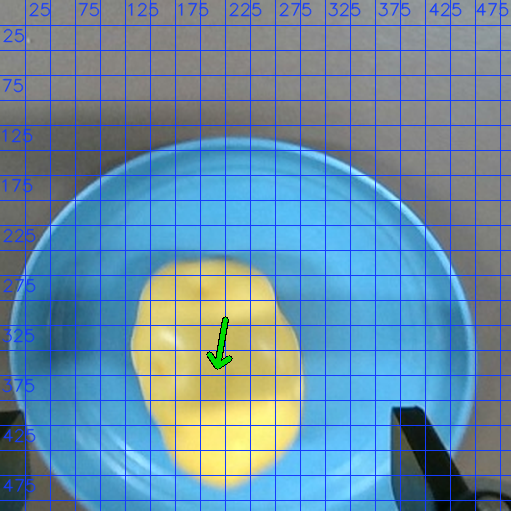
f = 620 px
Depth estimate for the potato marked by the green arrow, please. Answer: 22 centimetres.
